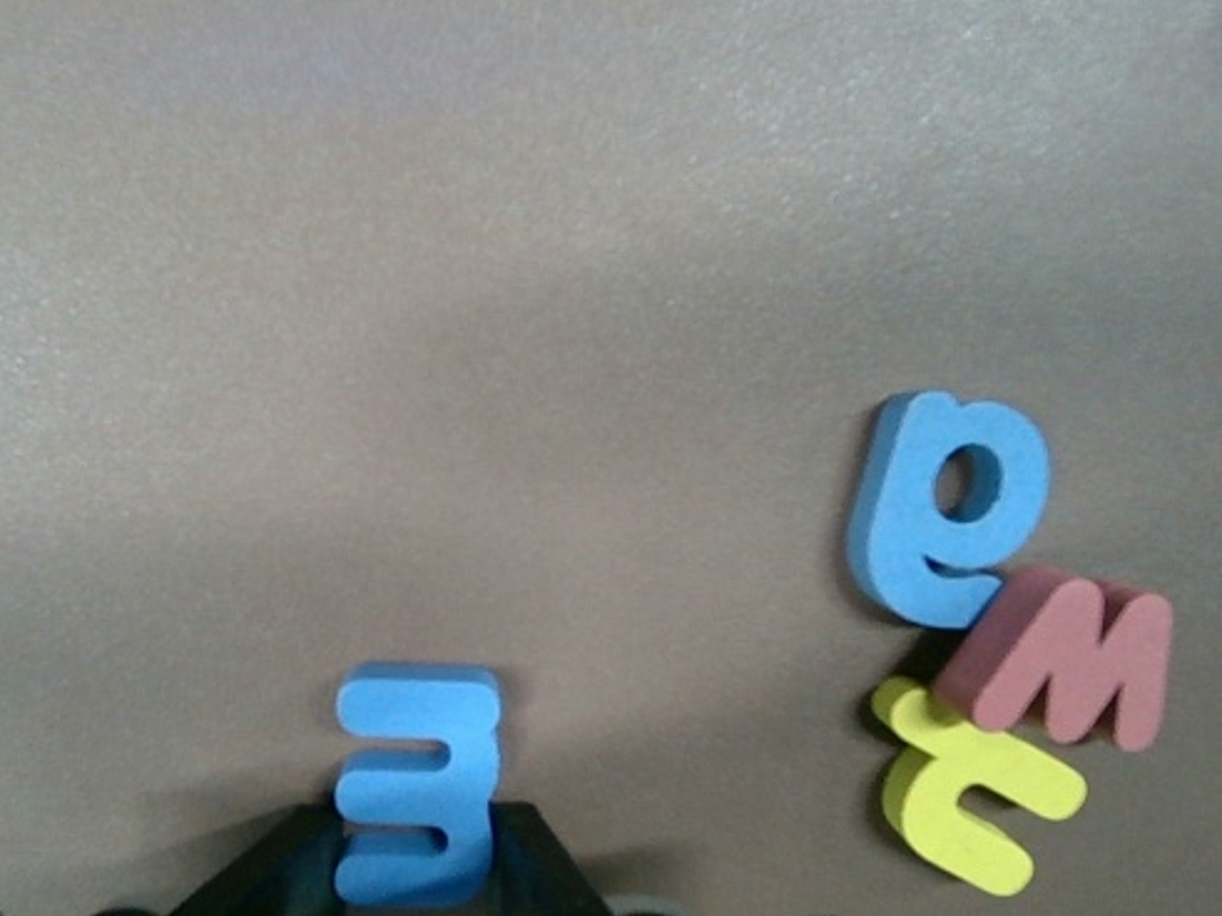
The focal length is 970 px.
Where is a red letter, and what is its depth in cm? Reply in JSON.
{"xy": [1071, 660], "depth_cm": 13.5}
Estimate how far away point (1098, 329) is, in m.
0.141
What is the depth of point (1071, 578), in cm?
13.3
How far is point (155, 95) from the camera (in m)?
0.133
